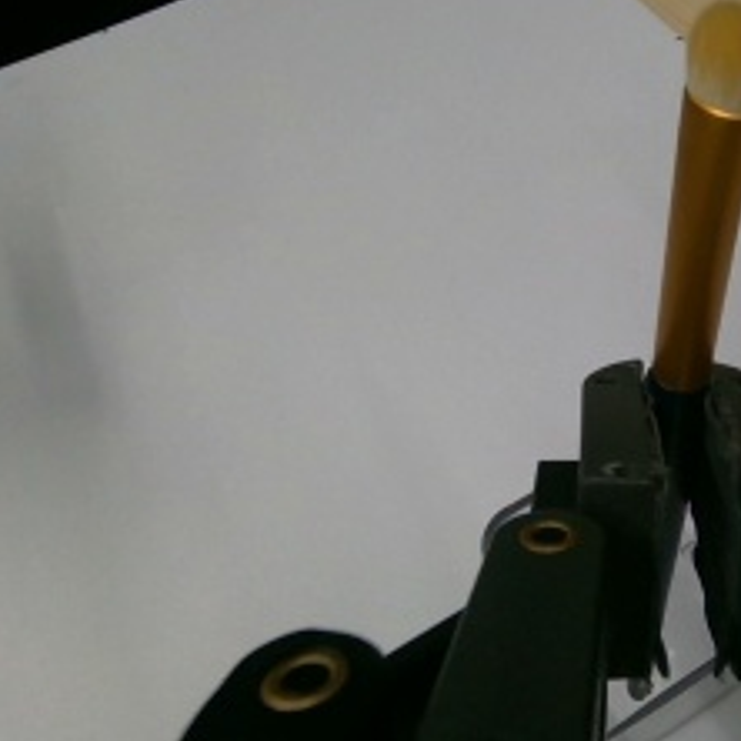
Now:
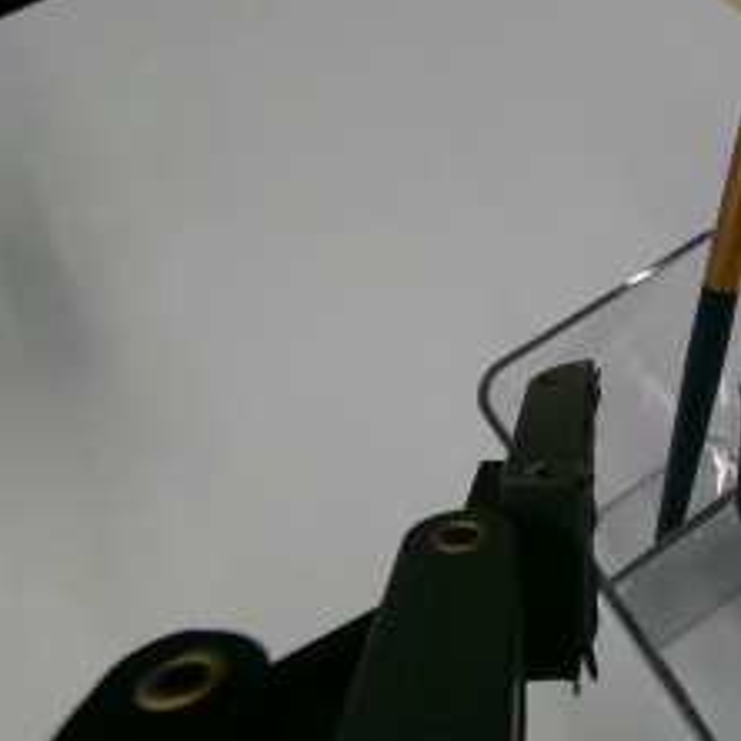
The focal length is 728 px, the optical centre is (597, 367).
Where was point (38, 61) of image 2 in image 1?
[66, 99]
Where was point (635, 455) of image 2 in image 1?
hidden
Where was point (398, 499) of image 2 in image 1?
[393, 571]
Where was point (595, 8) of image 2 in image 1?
[611, 85]
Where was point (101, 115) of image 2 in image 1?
[124, 157]
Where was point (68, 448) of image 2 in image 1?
[73, 497]
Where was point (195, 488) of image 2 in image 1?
[195, 547]
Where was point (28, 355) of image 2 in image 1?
[39, 398]
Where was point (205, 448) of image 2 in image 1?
[207, 507]
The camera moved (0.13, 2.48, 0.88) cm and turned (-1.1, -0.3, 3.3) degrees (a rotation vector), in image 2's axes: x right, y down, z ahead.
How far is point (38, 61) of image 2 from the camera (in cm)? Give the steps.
In image 1: (66, 99)
Lens distortion: small
Corrected for the turn = (66, 99) rotated by (1.1, 0.3, -3.3) degrees = (53, 115)
Disparity in y = 115 - 61 = 54 px
Pixels from centre = 115 - 367 = -252 px
Depth = (focal length · move down - pixels from centre · move ahead) / disparity = (728 · 2.48 - (-252) · 0.88) / 54 = (1805.44 - (-221.76)) / 54 = 2027.2 / 54 = 37.5 cm
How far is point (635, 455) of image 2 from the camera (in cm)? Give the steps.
In image 1: hidden, so can't triangulate
Depth ≈ 22.9 cm
